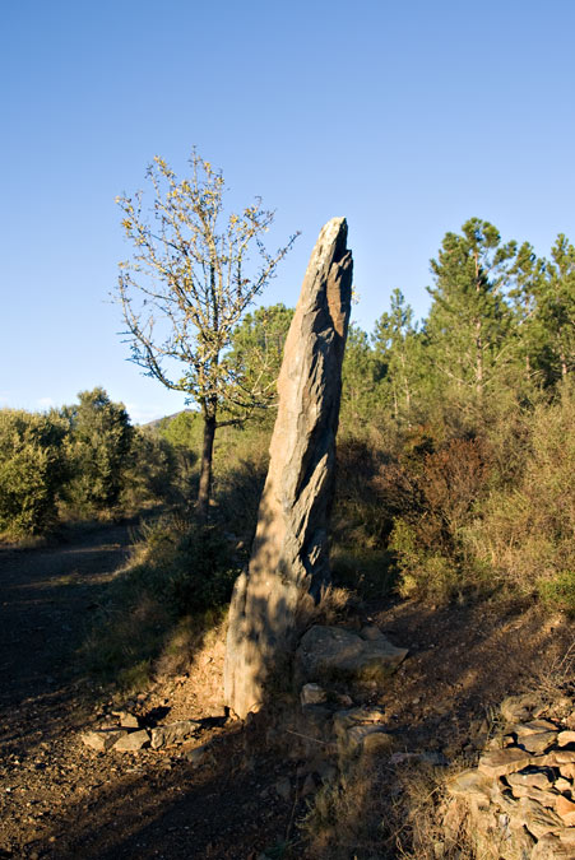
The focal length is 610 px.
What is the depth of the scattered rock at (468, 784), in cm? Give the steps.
Edge pixels: (447, 786), (490, 786)
Actual size ≈ 29.1 cm
Size in the image = 490 - 447 = 43 px
Distance from the camera = focal length · actual size / size in the image = 610 · 29.1 / 43 = 412.8 cm
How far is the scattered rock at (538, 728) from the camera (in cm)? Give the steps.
Edge pixels: (513, 731), (557, 726)
Actual size ≈ 32.8 cm
Size in the image = √((557 - 513)² + (731 - 726)²) = 44 px
Distance from the camera = focal length · actual size / size in the image = 610 · 32.8 / 44 = 454.7 cm
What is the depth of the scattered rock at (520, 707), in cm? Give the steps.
Edge pixels: (499, 706), (536, 706)
Actual size ≈ 29.9 cm
Size in the image = 536 - 499 = 37 px
Distance from the camera = focal length · actual size / size in the image = 610 · 29.9 / 37 = 492.9 cm
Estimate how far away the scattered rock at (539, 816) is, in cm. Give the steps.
Edge pixels: (520, 799), (556, 835)
Actual size ≈ 30.3 cm
Size in the image = √((556 - 520)² + (835 - 799)²) = 51 px
Distance from the camera = focal length · actual size / size in the image = 610 · 30.3 / 51 = 362.4 cm
